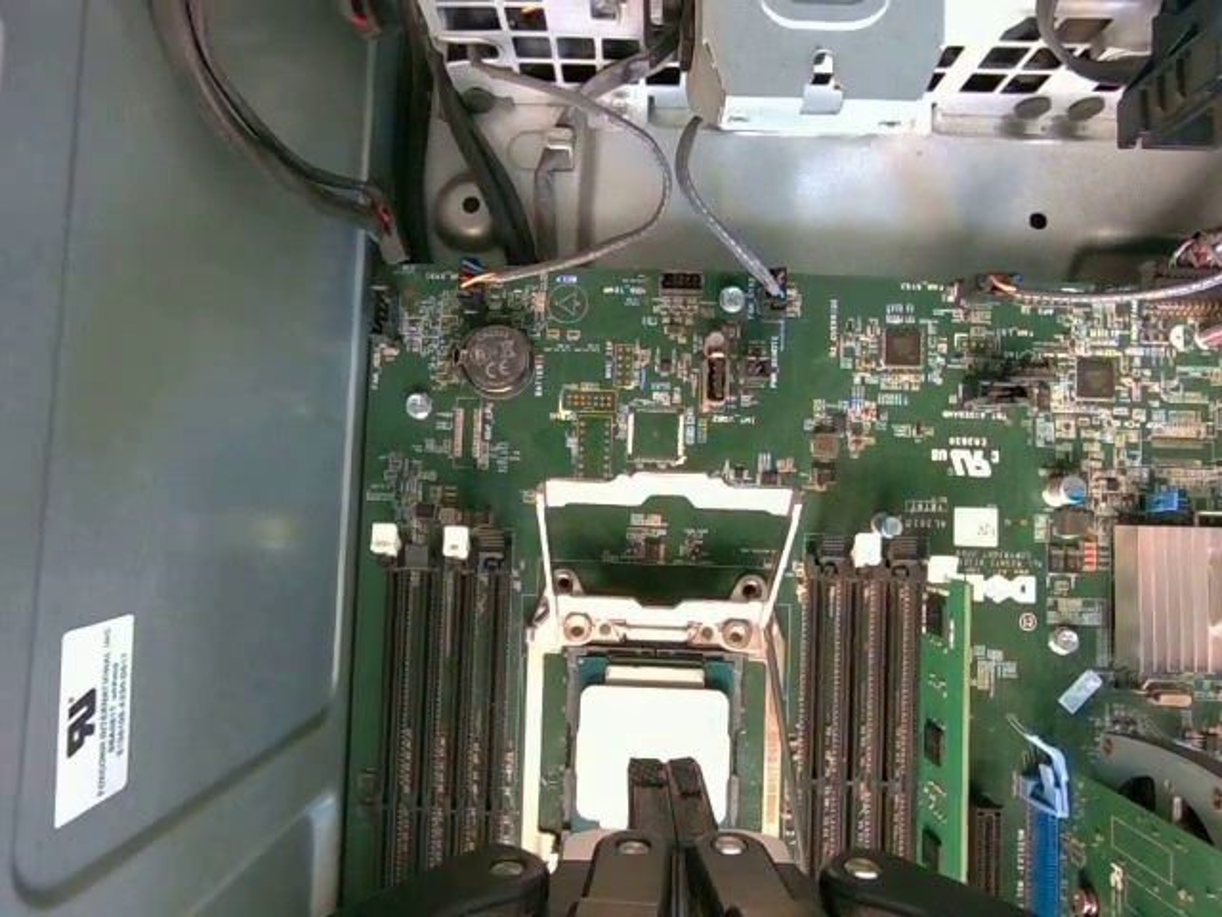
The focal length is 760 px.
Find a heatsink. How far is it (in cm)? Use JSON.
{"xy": [1167, 600], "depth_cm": 20.9}
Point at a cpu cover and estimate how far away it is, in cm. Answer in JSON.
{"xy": [669, 488], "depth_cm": 22.3}
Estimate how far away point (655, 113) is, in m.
0.251
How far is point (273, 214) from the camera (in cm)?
17.5
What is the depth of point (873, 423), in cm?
22.7
